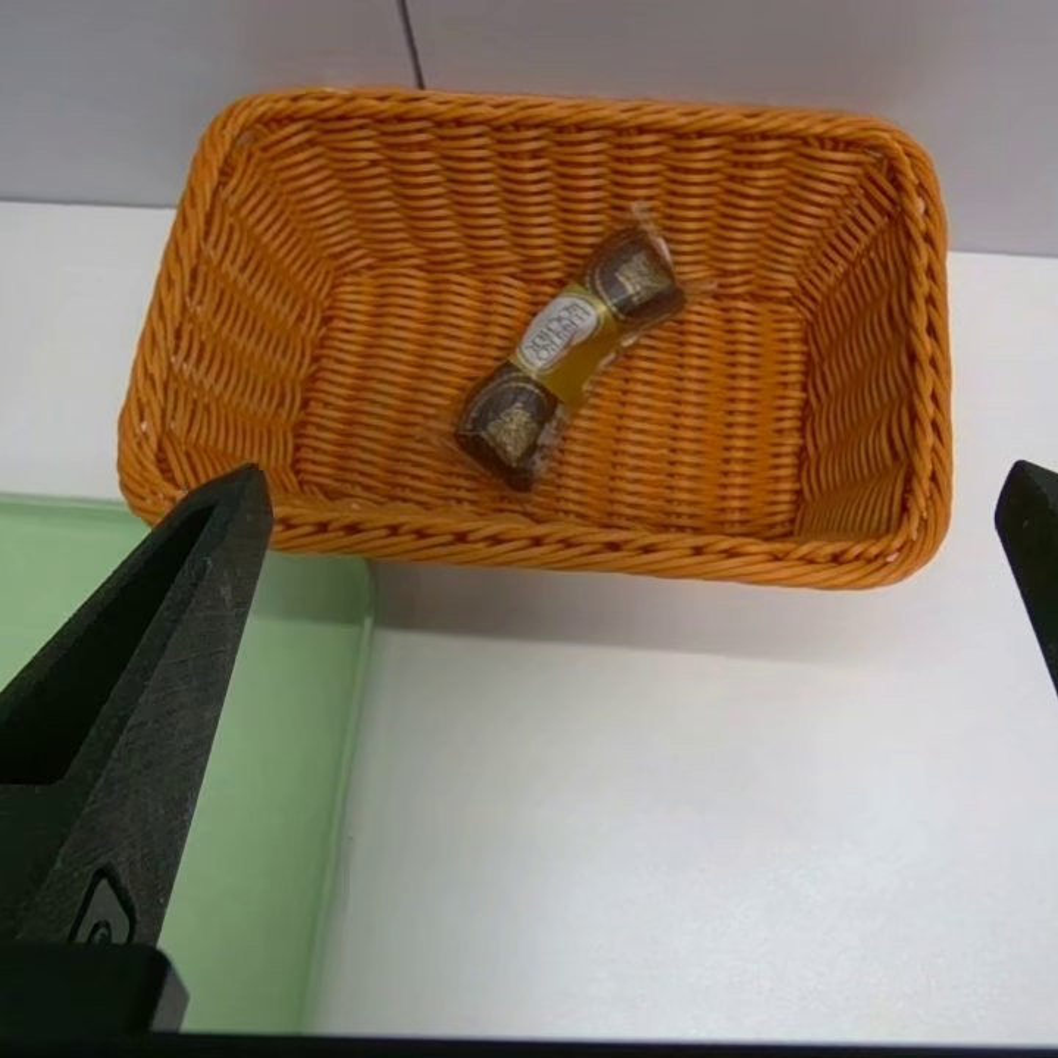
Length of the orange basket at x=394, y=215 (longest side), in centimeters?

29.4 cm

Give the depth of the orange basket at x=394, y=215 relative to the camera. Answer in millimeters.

430 mm

